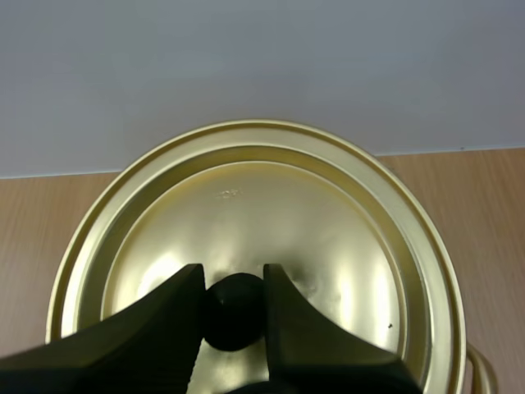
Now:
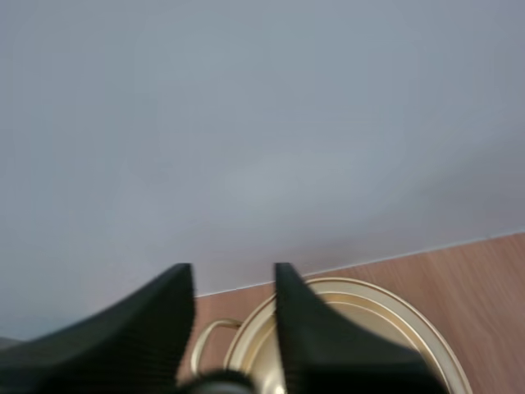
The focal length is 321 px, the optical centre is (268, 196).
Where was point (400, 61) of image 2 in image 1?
out of view
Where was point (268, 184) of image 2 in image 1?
out of view
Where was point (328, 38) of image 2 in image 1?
out of view
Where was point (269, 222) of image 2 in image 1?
[202, 60]
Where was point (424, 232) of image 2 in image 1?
[398, 126]
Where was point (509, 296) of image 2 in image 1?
[467, 212]
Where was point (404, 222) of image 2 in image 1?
[382, 104]
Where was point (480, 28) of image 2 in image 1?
out of view
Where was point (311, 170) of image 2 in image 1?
out of view
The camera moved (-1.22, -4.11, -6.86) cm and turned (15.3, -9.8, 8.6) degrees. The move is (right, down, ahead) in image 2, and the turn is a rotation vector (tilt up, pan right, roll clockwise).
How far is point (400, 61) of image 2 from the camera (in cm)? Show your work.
Match in image 1: out of view, so can't triangulate
Depth: about 14.9 cm
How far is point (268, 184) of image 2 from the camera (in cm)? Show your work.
Match in image 1: out of view, so can't triangulate
Depth: about 21.3 cm
